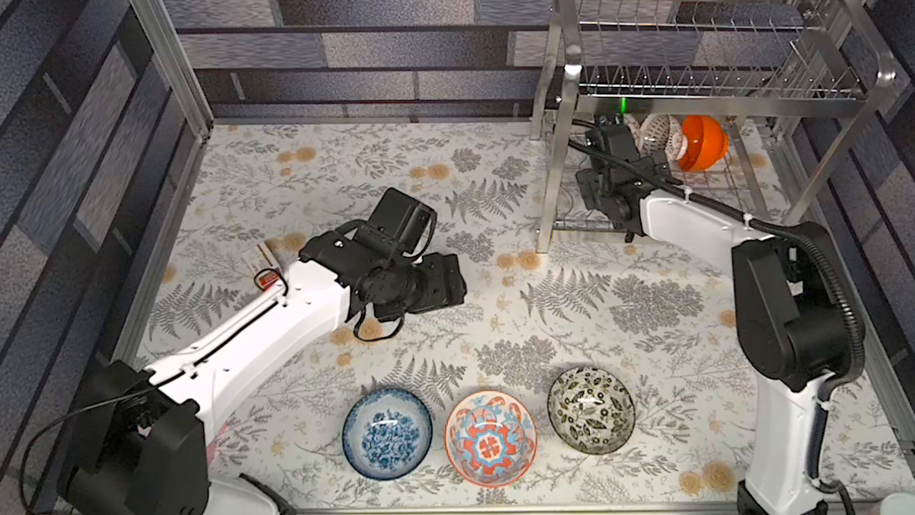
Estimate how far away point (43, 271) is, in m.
0.800
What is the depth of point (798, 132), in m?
1.269
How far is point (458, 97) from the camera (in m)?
1.233
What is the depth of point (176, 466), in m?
0.414
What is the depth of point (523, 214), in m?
1.095
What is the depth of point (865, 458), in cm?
82.7
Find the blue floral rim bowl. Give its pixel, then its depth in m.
(387, 433), 0.839 m
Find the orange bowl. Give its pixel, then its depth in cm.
(708, 138), 106.4 cm
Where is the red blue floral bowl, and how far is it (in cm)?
(490, 439), 83.8 cm
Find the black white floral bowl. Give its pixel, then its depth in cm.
(592, 410), 86.1 cm
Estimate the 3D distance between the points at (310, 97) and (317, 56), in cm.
10.7
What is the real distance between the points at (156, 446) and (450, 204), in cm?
73.0
